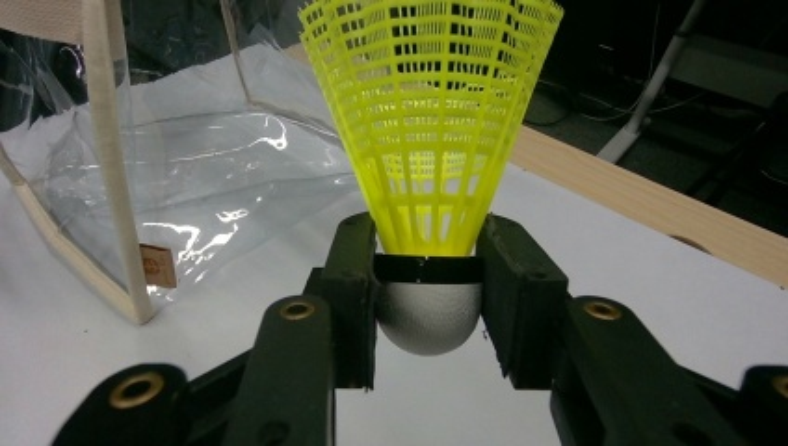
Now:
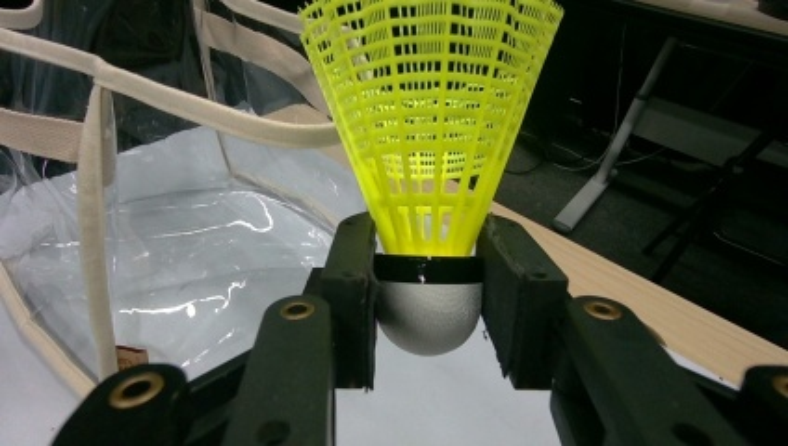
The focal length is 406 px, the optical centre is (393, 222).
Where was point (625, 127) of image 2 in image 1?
[661, 70]
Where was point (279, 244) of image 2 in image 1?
[299, 163]
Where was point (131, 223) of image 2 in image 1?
[149, 146]
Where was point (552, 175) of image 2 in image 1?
[580, 126]
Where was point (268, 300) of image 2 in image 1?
[291, 214]
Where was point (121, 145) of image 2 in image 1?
[136, 77]
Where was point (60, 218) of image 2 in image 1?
[81, 143]
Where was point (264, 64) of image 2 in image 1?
out of view
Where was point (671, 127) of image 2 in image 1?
[714, 66]
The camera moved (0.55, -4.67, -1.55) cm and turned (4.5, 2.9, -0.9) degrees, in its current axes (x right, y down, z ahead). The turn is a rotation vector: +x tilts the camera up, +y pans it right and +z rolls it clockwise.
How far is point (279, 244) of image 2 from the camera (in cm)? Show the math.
In image 1: (299, 163)
Lens distortion: small
Without the rotation = (299, 163) rotated by (-4.5, -2.9, 0.9) degrees = (279, 193)
Disparity in y = 193 - 244 = -51 px
Pixels from centre = 193 - 222 = -29 px
Depth = (focal length * move down - pixels from centre * move ahead) / disparity = (406 * (-4.67) - (-29) * (-1.55)) / (-51) = (-1896.02 - 44.95) / (-51) = -1940.97 / (-51) = 38.1 cm
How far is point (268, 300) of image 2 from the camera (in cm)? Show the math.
In image 1: (291, 214)
Lens distortion: small
Without the rotation = (291, 214) rotated by (-4.5, -2.9, 0.9) degrees = (269, 244)
Disparity in y = 244 - 300 = -56 px
Pixels from centre = 244 - 222 = 22 px
Depth = (focal length * move down - pixels from centre * move ahead) / disparity = (406 * (-4.67) - 22 * (-1.55)) / (-56) = (-1896.02 - (-34.1)) / (-56) = -1861.92 / (-56) = 33.2 cm
